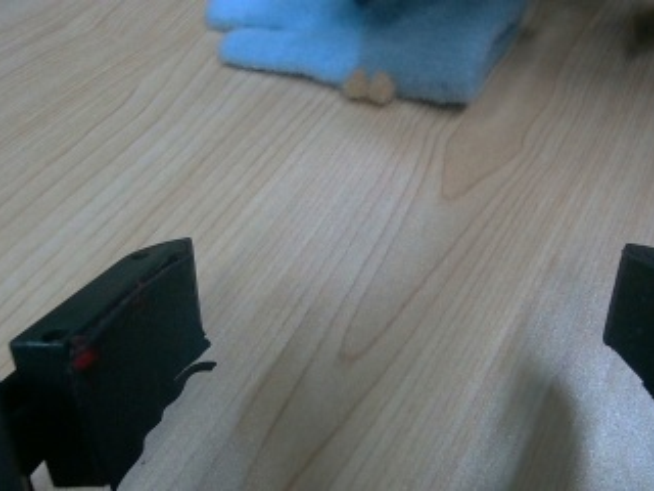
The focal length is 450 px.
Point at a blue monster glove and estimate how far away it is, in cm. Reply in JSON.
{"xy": [405, 48], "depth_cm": 15.5}
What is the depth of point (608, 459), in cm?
9.9
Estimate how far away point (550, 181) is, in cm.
14.0
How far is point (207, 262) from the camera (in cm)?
13.1
